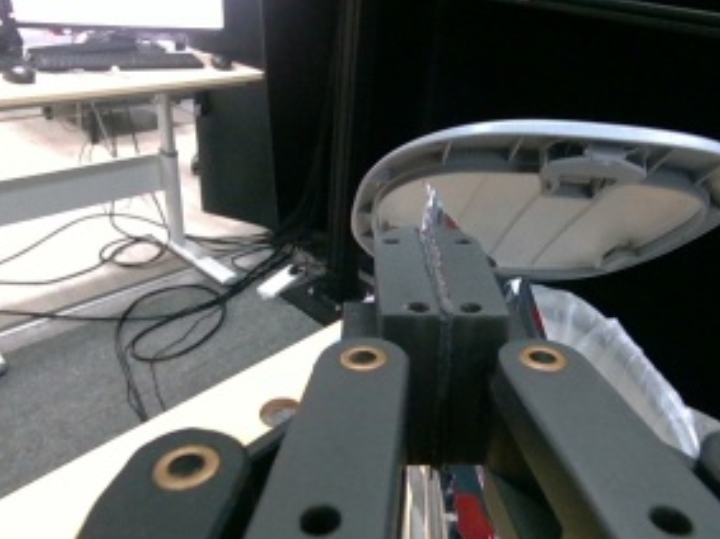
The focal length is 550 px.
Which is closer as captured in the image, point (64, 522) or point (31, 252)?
point (64, 522)

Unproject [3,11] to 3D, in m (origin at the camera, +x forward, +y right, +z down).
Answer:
(1.601, -0.993, -0.722)

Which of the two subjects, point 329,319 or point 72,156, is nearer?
point 329,319

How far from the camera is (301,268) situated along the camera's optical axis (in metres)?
2.107

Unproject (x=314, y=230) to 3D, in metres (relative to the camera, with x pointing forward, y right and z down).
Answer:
(2.100, -0.169, -0.148)

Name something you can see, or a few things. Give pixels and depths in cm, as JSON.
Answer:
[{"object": "raised lid", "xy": [560, 191], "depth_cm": 24.5}]

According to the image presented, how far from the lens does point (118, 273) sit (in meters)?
2.024

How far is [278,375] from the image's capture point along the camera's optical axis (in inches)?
26.31

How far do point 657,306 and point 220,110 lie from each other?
5.129 feet

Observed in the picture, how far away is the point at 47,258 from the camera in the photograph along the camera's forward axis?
2.085 meters

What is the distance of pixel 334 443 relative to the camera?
0.061 m

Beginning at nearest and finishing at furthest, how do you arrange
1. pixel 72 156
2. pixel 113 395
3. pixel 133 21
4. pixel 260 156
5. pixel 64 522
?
pixel 64 522, pixel 113 395, pixel 133 21, pixel 260 156, pixel 72 156

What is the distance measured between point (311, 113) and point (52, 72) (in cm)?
75.0

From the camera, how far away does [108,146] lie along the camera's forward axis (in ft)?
9.832

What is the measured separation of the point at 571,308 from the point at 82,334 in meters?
1.666

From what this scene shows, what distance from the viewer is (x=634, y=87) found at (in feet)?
3.544

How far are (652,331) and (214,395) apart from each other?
1.032 metres

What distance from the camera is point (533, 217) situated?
0.317 meters
